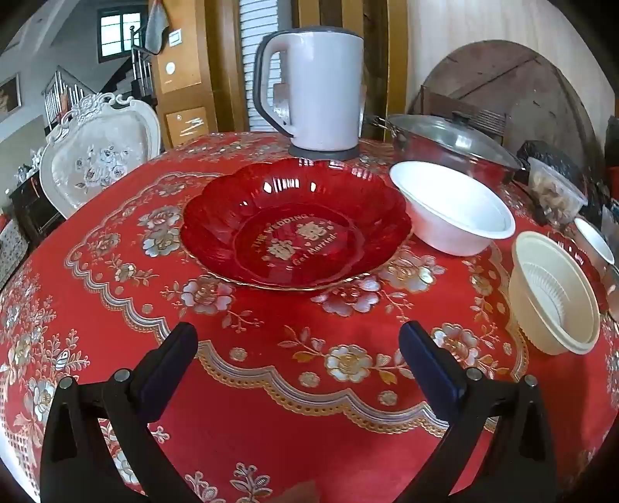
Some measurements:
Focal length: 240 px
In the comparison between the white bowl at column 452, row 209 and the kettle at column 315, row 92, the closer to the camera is the white bowl.
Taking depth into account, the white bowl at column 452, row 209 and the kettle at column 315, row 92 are 28 centimeters apart.
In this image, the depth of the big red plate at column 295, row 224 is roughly 25 centimeters.
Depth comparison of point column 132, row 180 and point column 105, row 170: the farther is point column 105, row 170.
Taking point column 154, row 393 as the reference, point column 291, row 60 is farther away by 24 centimeters.
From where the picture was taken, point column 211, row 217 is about 22 centimeters away.
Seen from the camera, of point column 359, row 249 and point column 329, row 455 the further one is point column 359, row 249.
